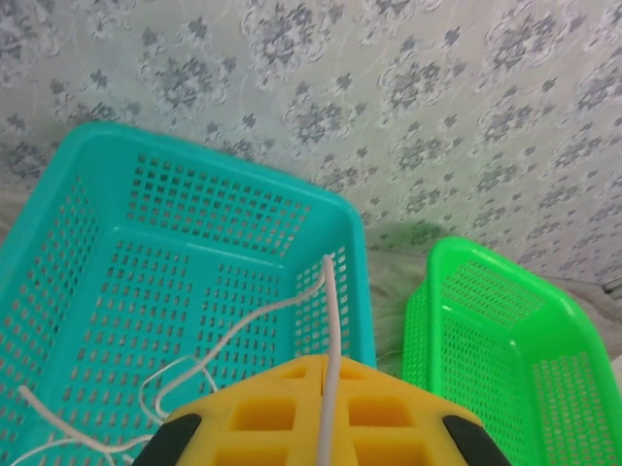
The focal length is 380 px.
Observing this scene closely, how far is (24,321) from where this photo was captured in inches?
9.49

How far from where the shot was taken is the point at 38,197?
252 millimetres

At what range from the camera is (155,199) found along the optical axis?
358 mm

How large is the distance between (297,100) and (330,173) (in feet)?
0.33

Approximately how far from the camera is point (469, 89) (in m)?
0.33

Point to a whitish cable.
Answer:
(332,311)

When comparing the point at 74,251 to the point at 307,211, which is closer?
the point at 74,251

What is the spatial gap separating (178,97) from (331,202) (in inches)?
6.54

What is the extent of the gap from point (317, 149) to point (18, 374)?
287 millimetres

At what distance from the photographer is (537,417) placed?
1.535ft

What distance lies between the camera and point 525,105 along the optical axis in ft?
1.15

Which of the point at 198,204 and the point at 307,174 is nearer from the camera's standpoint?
the point at 198,204

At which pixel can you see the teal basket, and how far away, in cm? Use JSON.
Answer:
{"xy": [224, 218], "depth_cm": 38.4}

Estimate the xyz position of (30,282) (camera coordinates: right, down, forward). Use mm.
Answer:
(-182, 32, 241)

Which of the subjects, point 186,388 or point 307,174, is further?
point 307,174

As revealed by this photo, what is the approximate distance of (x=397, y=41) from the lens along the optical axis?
283 millimetres

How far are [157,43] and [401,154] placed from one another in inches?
9.42

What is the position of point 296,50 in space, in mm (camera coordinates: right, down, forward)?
(-14, -135, 281)

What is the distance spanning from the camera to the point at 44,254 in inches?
10.01
